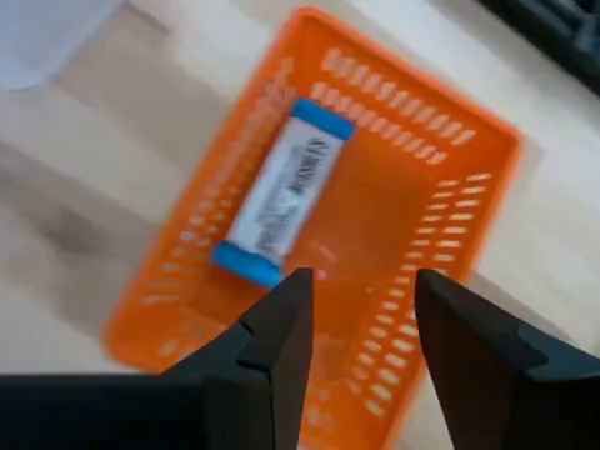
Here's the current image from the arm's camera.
To line up with the blue-and-white bar, does the gripper go right or left?
Left

So if the orange basket seen at (351, 214) were to go to where the blue-and-white bar seen at (283, 199) is, what's that move in the camera's left/right, up/down and forward/back? [cm]
3.4 cm to the left, 0.7 cm up, 1.7 cm back

